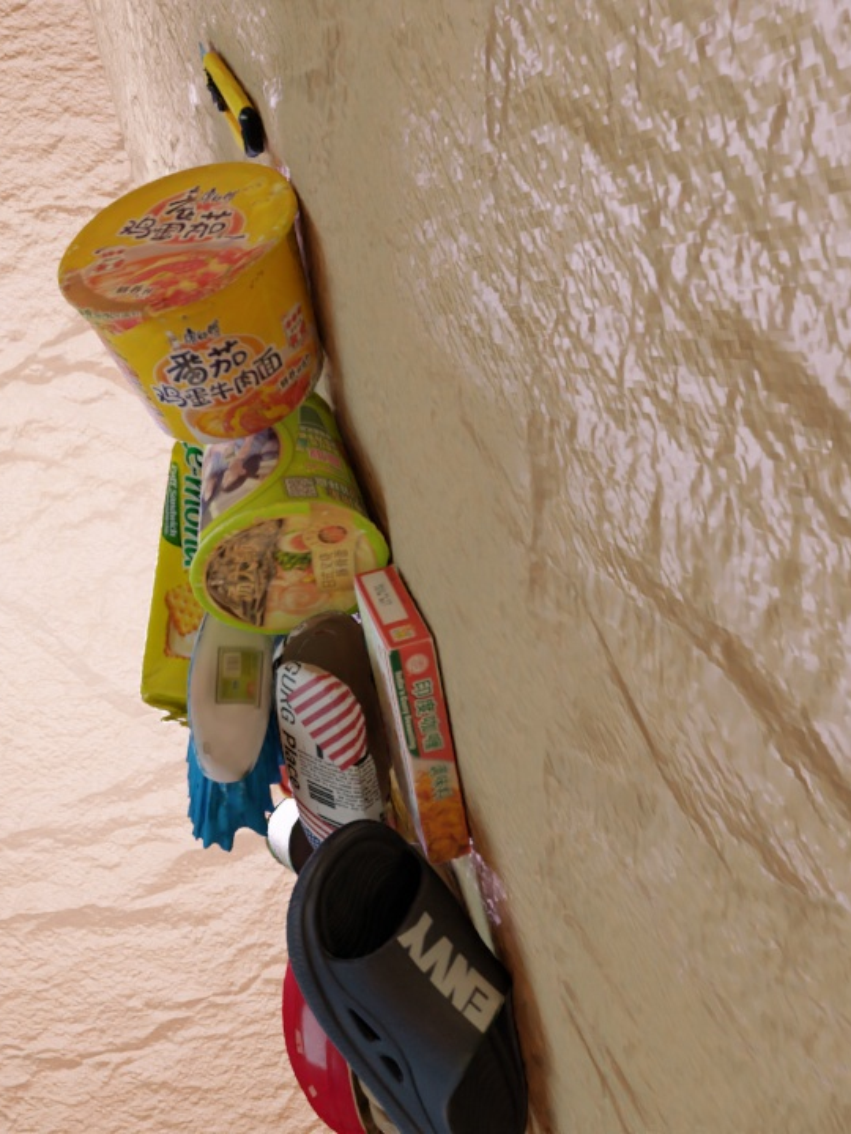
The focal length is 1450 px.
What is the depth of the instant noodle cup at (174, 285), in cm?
81.6
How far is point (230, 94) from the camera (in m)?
0.899
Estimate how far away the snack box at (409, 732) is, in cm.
80.6
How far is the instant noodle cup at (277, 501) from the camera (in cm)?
84.5
